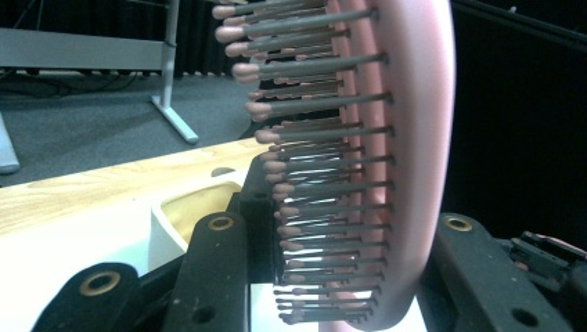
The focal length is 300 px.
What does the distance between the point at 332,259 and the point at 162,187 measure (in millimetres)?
384

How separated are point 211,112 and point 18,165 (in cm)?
103.8

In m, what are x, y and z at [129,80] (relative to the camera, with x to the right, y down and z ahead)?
(-1.080, -0.563, 1.966)

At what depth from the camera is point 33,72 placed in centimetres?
164.3

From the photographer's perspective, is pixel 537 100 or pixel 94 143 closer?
pixel 537 100

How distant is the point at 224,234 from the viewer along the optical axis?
73 mm

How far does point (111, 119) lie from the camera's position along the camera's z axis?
156.4 centimetres

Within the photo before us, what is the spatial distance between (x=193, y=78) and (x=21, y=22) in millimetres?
1082

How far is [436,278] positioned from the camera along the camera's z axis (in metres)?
0.07

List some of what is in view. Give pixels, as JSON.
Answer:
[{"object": "bristles", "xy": [312, 172]}]

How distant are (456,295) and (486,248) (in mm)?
16

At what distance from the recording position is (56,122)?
1.42 m

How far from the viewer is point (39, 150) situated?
1.24 metres

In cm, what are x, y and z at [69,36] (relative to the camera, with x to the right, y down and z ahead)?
(-98.4, -57.2, 131.2)

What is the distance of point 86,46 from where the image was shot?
1.37 m

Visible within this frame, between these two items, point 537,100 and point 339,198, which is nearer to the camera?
point 339,198

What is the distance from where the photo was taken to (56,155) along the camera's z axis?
1.24 m
